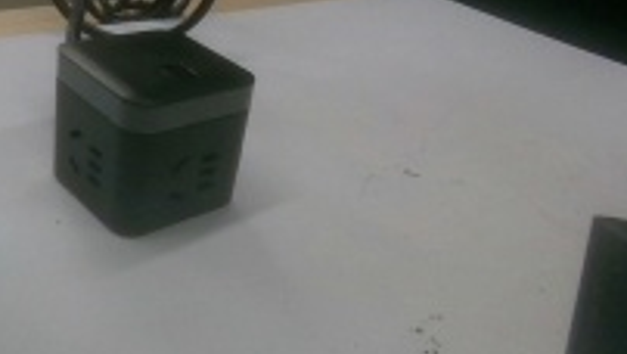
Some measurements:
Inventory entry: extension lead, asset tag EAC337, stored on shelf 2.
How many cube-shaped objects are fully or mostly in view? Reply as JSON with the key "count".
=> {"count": 1}
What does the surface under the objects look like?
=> It is a flat, pale surface with a few small dark marks.
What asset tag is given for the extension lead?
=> The asset tag is EAC337.
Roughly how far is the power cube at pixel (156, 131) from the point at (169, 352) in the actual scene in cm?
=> 7.5
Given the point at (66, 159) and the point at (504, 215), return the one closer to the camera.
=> point at (66, 159)
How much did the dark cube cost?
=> Can't tell from the photo.
